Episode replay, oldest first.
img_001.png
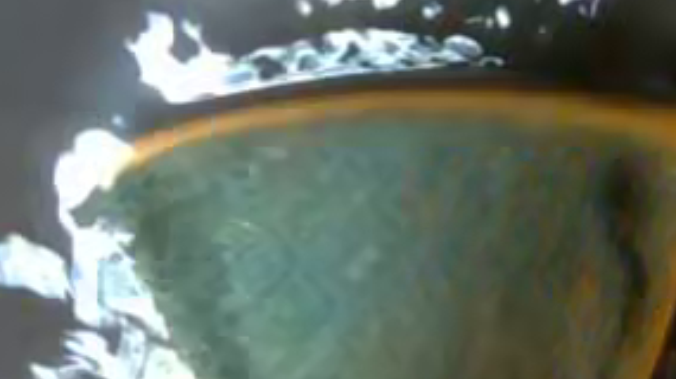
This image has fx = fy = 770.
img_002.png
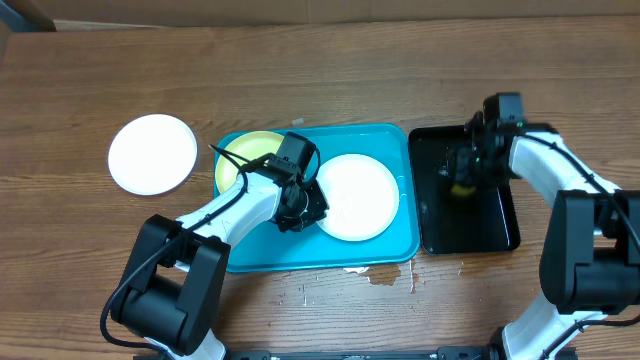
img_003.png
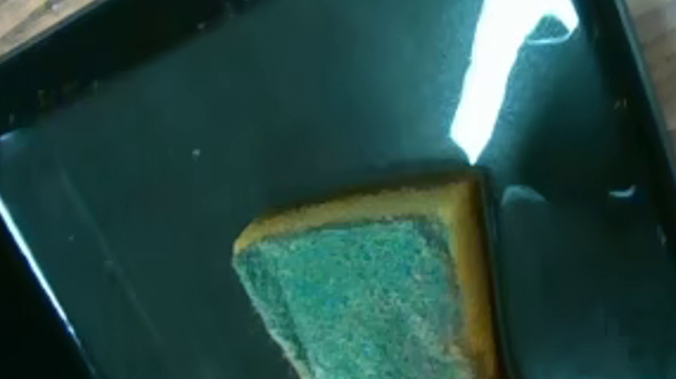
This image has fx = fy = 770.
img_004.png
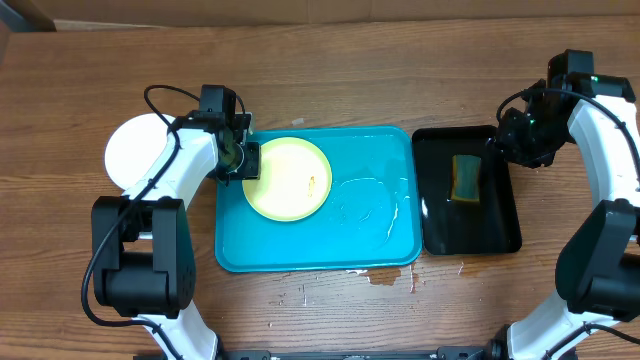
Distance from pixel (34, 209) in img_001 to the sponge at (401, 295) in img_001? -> 4.8cm
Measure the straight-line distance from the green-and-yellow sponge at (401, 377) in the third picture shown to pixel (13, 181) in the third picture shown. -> 12.9cm
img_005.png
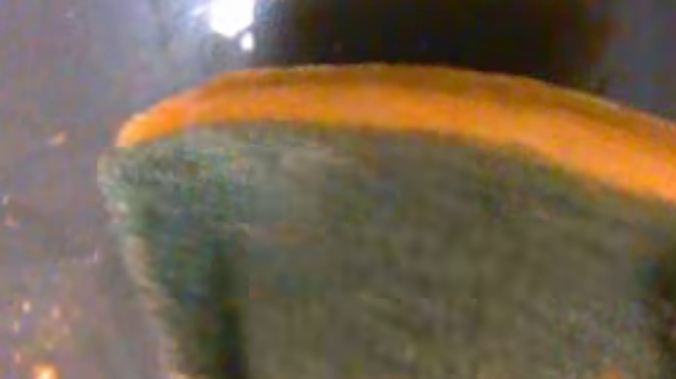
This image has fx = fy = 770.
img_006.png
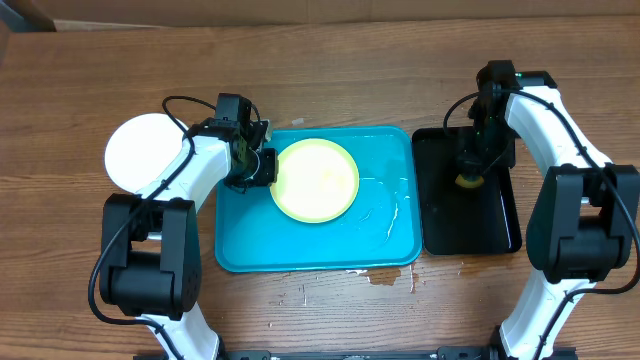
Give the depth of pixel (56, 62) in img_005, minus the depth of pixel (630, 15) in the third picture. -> -4.7cm
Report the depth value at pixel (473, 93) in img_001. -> 8.3cm
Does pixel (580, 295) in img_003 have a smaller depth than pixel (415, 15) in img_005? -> no
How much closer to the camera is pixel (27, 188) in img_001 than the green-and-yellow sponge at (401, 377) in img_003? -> 7.7cm
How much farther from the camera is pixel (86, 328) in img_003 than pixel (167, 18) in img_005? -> 12.8cm
